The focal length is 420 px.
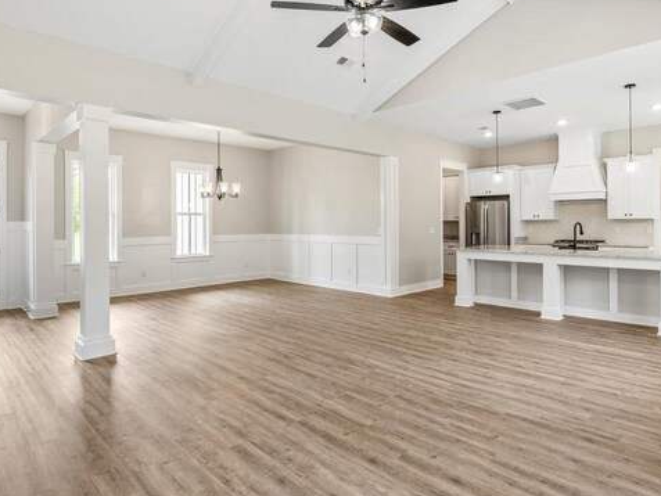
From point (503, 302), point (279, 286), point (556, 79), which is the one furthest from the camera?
point (279, 286)

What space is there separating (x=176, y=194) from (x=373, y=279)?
440cm

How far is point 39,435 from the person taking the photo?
2.82 m

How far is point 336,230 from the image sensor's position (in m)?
8.56

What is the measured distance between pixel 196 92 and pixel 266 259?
584cm

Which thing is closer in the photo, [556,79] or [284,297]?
[556,79]

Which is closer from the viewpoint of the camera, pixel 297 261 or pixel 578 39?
pixel 578 39

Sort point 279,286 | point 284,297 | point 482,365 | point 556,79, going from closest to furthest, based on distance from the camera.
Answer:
1. point 482,365
2. point 556,79
3. point 284,297
4. point 279,286

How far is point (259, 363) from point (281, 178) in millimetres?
6472

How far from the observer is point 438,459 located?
7.58ft

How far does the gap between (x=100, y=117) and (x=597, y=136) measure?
24.9ft

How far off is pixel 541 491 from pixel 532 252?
403 cm

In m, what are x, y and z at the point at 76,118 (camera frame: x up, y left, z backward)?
(1.31, 2.54, -4.40)

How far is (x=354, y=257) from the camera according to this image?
812 cm

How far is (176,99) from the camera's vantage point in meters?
4.66

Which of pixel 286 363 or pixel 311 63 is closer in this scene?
pixel 286 363

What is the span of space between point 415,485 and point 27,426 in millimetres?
2545

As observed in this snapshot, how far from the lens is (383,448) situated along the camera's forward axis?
2.46 m

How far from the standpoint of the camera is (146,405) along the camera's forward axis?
10.5 feet

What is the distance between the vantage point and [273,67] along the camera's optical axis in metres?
4.97

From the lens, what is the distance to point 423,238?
7870 millimetres

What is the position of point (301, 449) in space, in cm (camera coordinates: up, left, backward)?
(-115, 16, -249)

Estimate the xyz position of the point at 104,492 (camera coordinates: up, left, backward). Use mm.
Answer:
(-1177, 1083, -2184)
